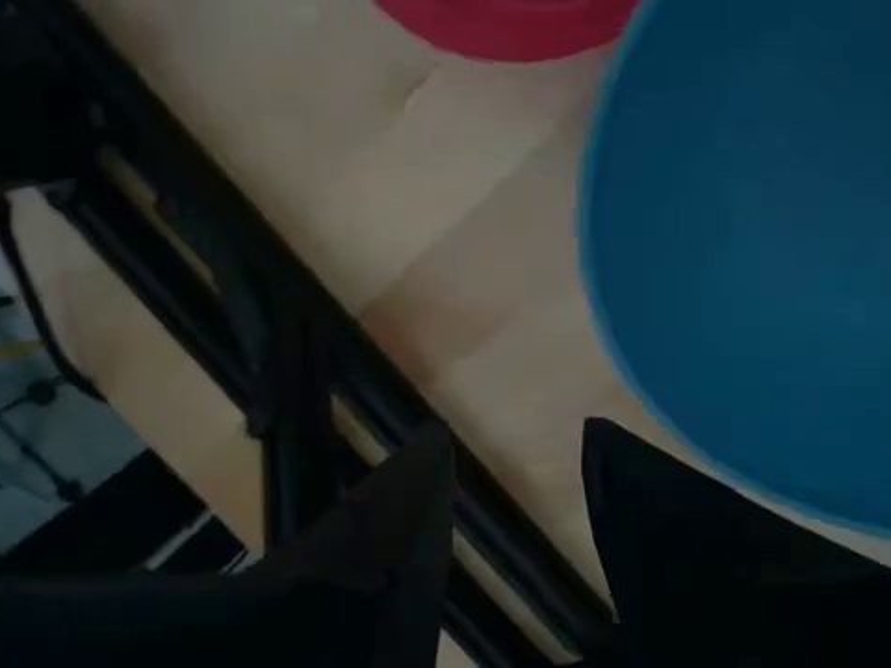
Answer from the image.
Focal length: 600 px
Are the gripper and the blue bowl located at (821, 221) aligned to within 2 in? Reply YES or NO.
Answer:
NO.
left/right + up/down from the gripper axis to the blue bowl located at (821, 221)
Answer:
It's 93 mm right and 28 mm up.
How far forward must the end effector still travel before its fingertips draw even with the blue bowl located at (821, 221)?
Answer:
Around 81 mm forward.
